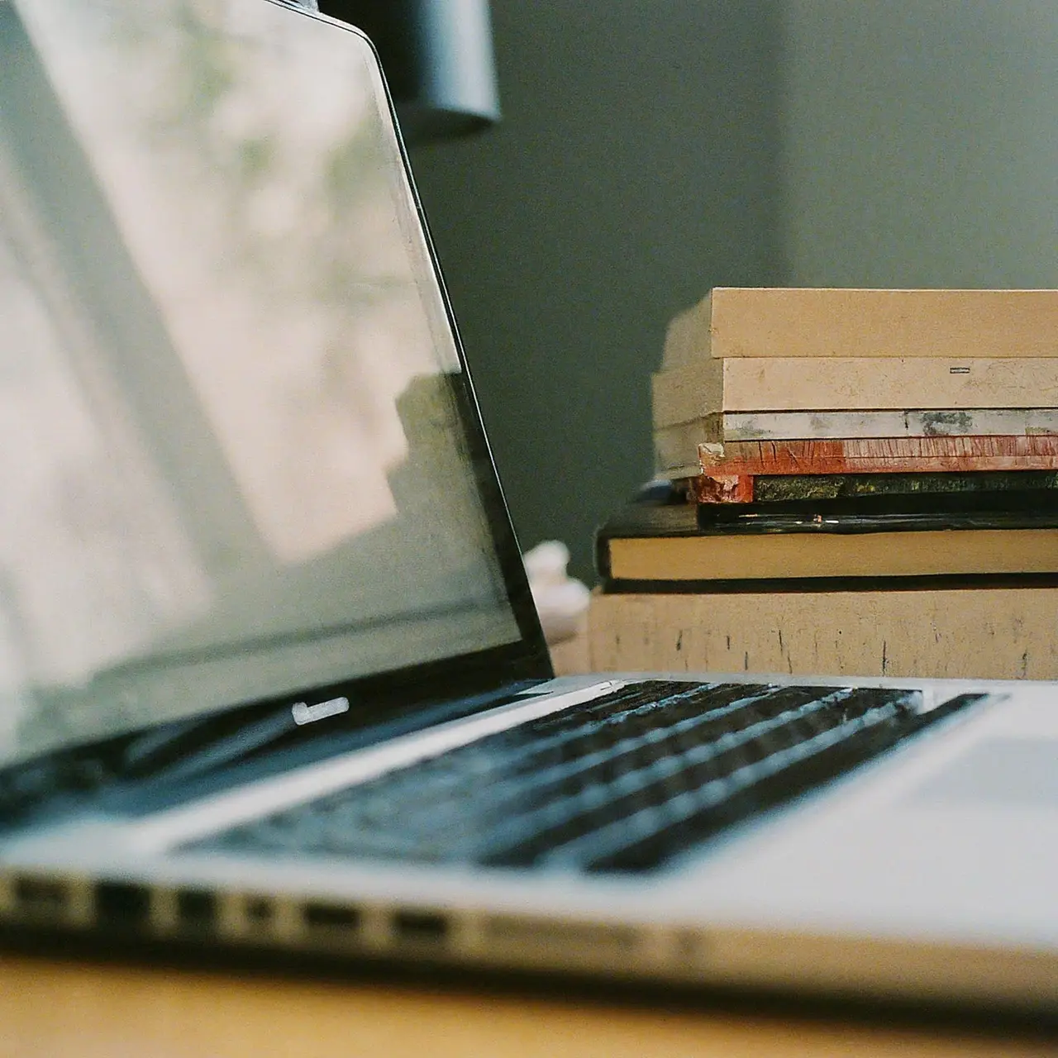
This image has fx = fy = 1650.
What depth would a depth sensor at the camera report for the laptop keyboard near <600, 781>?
approximately 16.0 inches
